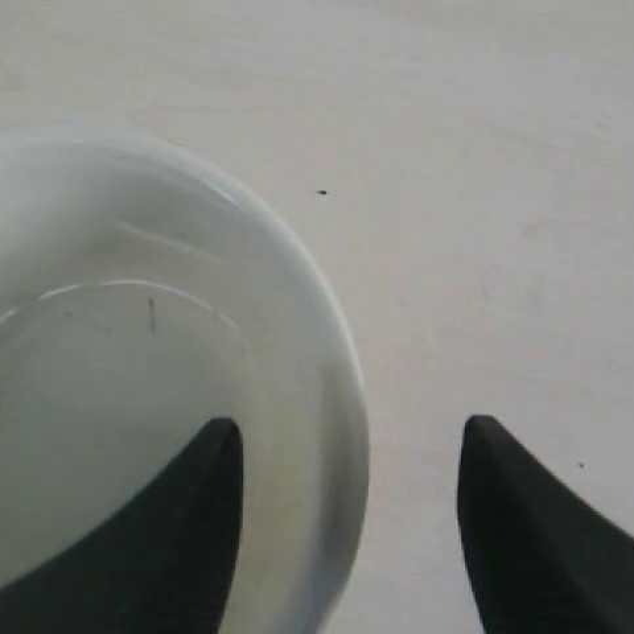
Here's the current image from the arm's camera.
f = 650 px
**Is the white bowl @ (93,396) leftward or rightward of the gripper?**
left

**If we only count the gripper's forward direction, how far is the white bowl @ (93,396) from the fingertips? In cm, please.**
4.7 cm

